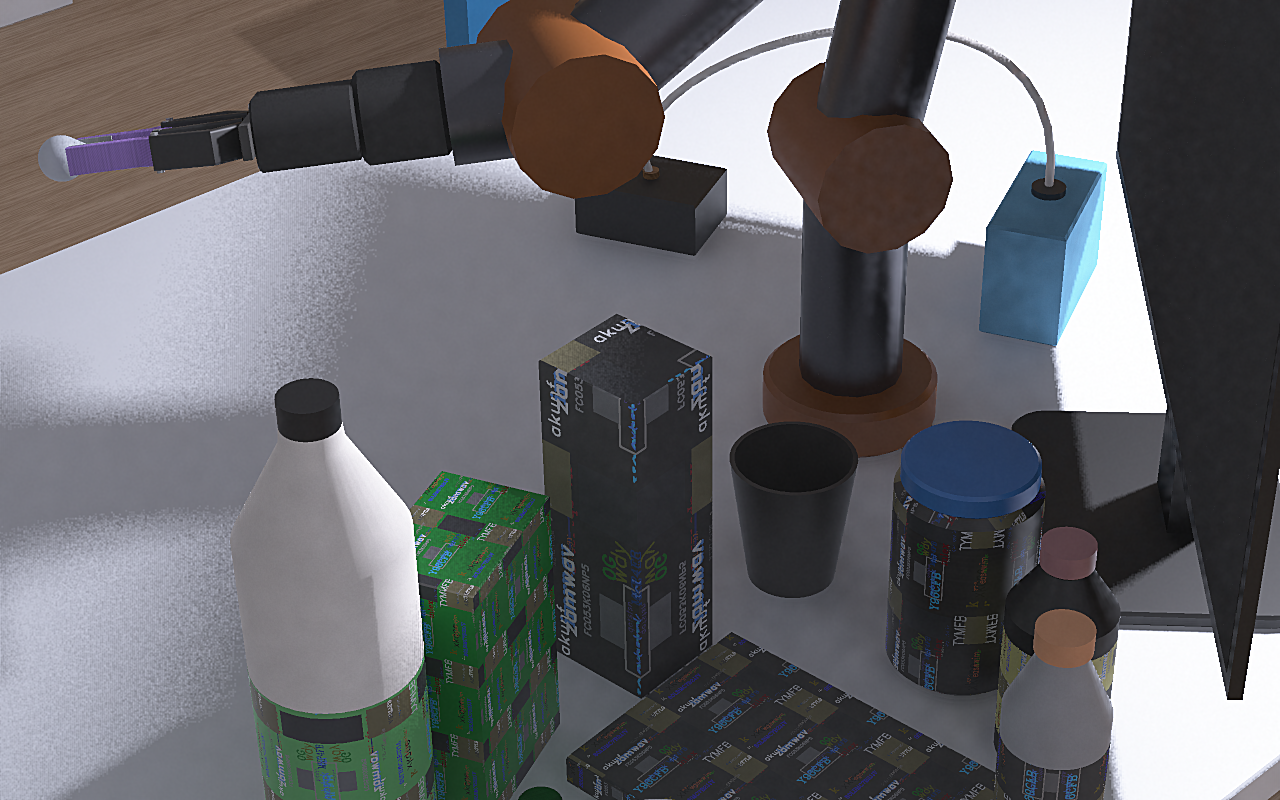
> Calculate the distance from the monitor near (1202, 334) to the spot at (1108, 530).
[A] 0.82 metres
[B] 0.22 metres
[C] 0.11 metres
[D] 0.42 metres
[B]
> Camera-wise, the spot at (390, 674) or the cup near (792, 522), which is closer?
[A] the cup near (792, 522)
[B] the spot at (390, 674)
[B]
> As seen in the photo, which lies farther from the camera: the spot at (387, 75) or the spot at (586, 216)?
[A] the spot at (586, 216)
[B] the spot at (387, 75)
[A]
